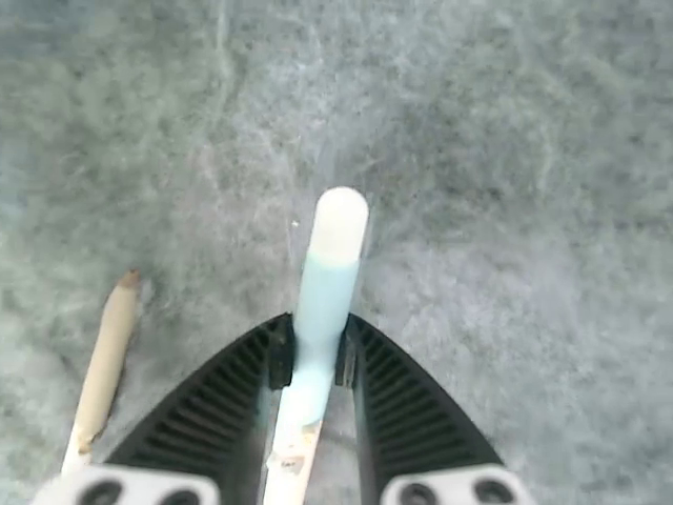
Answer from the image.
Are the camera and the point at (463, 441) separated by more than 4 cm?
yes
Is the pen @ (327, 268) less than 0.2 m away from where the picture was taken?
yes
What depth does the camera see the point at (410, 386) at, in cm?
10.4 cm
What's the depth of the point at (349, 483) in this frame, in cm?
18.6 cm
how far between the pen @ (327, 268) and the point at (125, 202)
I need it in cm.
8.8 cm
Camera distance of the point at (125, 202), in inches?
6.5 in
